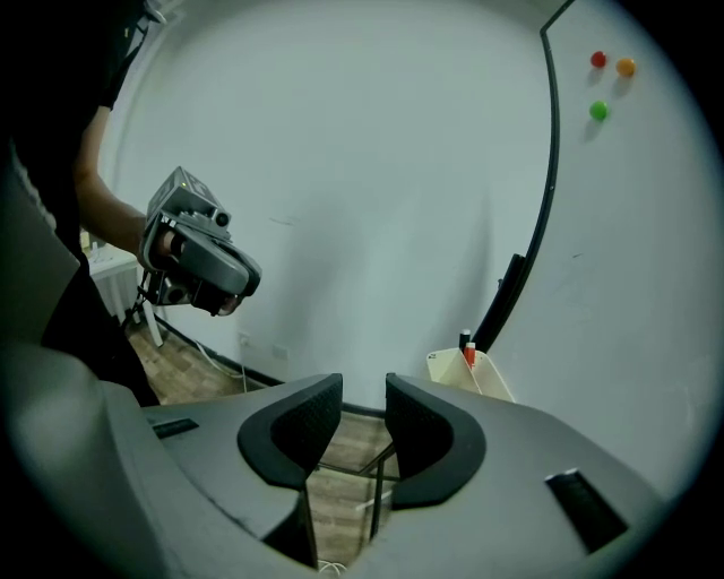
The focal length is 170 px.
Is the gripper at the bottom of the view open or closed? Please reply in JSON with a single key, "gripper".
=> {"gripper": "open"}
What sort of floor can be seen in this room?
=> Wood-look plank flooring
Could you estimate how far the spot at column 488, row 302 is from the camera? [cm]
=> 66.2 centimetres
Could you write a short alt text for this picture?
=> A fisheye view past dark gripper jaws shows a person holding a grey handheld device in front of a pale wall, with a whiteboard to the right.
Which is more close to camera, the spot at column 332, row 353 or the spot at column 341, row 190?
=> The spot at column 341, row 190
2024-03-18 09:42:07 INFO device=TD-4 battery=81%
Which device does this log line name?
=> The log line names the device TD-4.
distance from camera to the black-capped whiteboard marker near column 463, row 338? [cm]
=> 23.6 centimetres
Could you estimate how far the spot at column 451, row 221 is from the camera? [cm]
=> 57.8 centimetres
